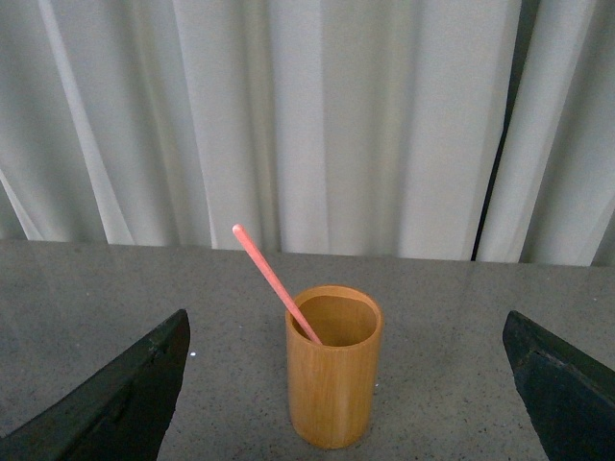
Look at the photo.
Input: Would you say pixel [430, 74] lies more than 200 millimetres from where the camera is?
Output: yes
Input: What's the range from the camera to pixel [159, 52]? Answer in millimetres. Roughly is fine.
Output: 544 millimetres.
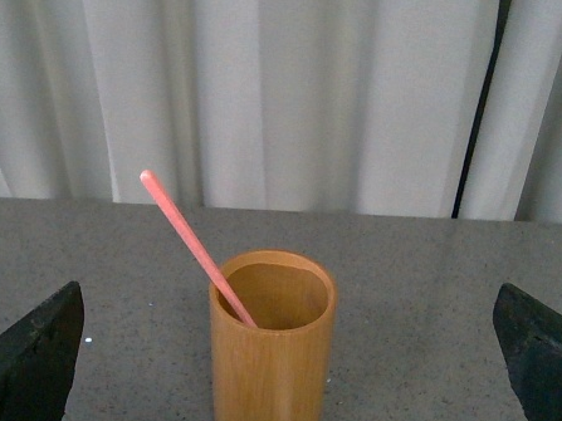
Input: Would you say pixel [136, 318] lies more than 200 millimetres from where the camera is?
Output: yes
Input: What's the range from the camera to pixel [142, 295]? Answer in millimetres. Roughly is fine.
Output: 505 millimetres.
